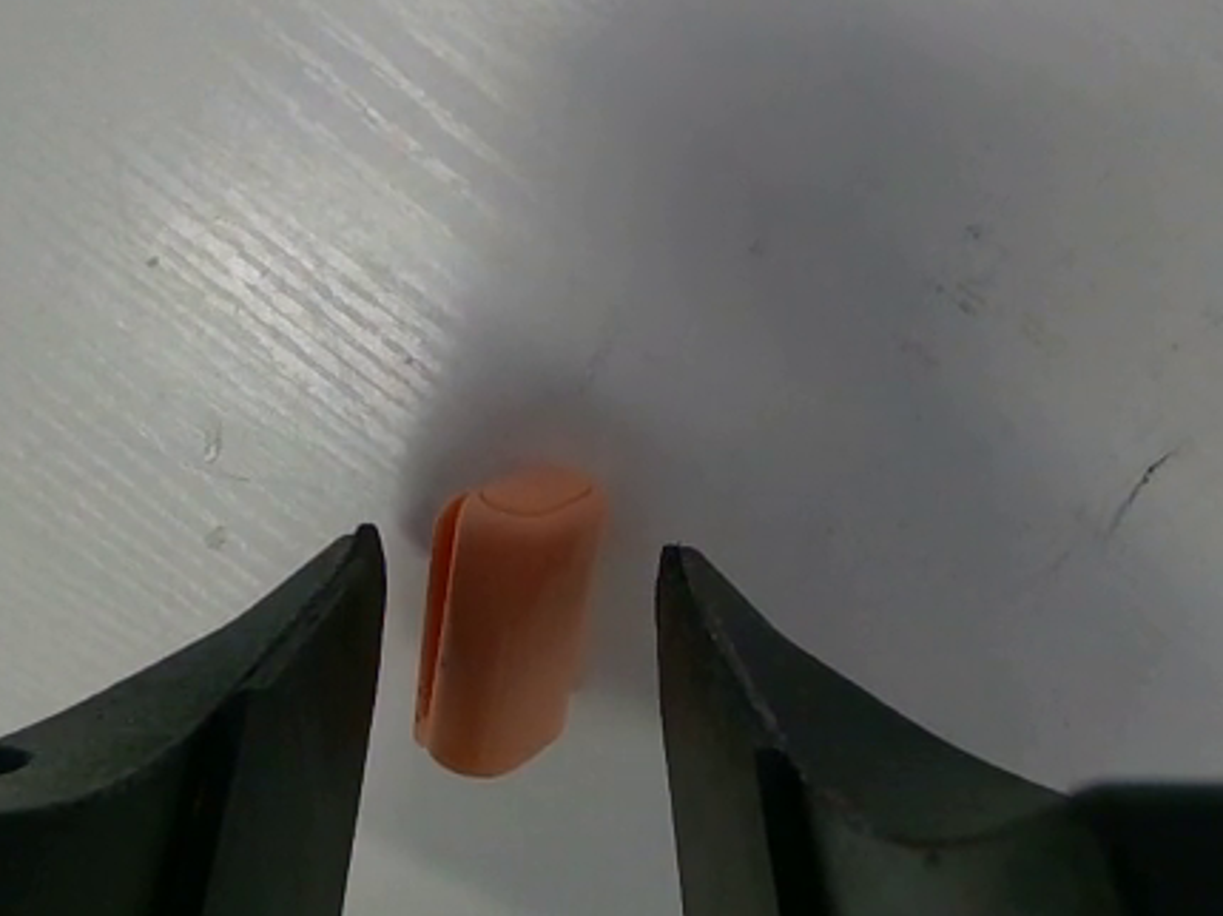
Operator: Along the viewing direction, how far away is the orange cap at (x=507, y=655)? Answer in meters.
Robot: 0.148
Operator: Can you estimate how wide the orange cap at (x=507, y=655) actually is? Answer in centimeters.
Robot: 2.2
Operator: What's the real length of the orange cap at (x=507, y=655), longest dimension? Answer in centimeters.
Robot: 4.4
